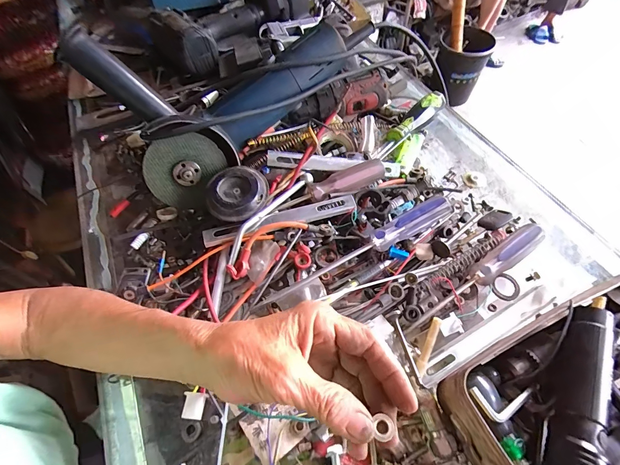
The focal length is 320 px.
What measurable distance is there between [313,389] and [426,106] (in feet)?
1.324

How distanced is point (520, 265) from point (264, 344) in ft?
0.969

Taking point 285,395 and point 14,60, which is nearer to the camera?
point 285,395

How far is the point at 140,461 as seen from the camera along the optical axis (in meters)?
0.269

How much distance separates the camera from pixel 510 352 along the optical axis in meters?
0.268

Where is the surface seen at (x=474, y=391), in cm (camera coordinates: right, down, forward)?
(12.2, 11.8, 23.4)

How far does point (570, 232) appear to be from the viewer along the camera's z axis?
36.5 cm

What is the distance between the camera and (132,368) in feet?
0.859

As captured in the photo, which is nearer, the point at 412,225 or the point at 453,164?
the point at 412,225

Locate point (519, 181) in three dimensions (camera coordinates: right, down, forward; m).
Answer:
(0.269, -0.066, 0.407)

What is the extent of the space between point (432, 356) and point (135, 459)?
273 mm

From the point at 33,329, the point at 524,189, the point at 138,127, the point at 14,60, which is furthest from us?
the point at 14,60

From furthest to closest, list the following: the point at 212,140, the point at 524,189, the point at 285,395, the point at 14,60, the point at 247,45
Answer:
the point at 14,60
the point at 247,45
the point at 524,189
the point at 212,140
the point at 285,395

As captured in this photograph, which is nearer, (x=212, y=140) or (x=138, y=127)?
(x=212, y=140)

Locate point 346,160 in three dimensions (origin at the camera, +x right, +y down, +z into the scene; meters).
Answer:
(0.045, -0.088, 0.390)

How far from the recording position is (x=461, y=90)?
193.0 centimetres

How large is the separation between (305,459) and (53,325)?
0.786ft

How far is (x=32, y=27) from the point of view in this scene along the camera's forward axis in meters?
1.208

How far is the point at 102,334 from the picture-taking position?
260mm

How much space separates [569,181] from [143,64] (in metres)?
2.227

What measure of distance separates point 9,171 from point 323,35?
4.345 feet

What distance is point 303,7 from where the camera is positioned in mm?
589

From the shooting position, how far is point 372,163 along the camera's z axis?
366mm
